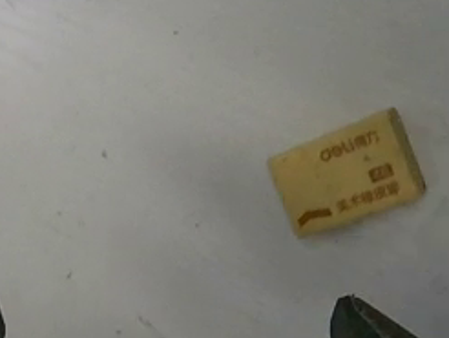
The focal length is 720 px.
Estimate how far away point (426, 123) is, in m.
0.17
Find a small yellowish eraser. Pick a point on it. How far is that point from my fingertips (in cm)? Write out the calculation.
Where the fingertips would meet: pixel (165, 311), depth ≈ 14.9 cm
Small yellowish eraser: pixel (360, 170), depth ≈ 16.8 cm
Ahead = object depth - fingertip depth = 16.8 - 14.9 = 1.9 cm
Right of the fingertips ≈ 4.5 cm
Down from the fingertips ≈ -3.1 cm
Straight-line distance = √(ahead² + right² + down²) = √(1.9² + 4.5² + (-3.1)²) = 5.8 cm
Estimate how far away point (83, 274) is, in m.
0.23
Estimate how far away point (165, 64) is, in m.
0.20
